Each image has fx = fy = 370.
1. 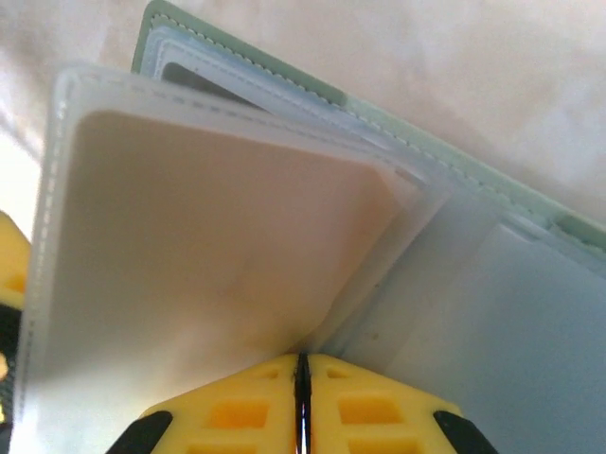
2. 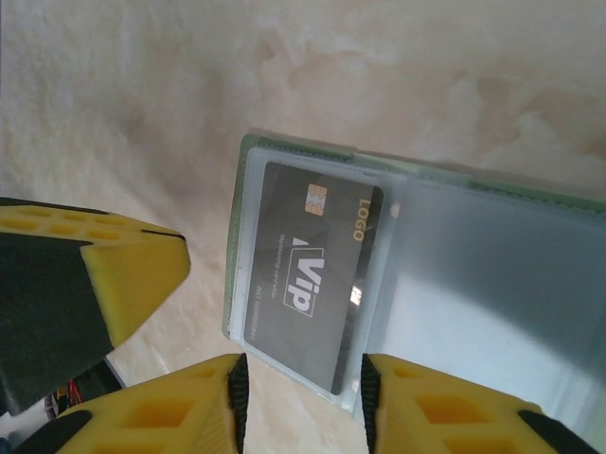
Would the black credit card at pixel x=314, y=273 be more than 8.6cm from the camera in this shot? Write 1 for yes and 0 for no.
1

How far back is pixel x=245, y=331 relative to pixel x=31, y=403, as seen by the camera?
6.7cm.

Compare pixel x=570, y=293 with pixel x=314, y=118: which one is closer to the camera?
Pixel x=570, y=293.

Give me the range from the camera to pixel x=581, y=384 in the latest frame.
10.1cm.

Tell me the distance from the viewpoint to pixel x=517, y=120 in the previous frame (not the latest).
6.3cm.

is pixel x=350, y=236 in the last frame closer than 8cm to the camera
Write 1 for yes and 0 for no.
0

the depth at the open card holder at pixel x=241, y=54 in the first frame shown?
8.7cm.

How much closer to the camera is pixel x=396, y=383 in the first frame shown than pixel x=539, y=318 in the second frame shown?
3.2cm.

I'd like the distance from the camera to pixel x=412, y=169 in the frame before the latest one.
6.8cm.

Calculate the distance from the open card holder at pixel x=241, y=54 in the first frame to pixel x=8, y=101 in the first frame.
11.4cm.

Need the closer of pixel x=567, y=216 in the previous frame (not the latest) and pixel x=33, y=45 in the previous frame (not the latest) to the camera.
Pixel x=567, y=216 in the previous frame (not the latest).

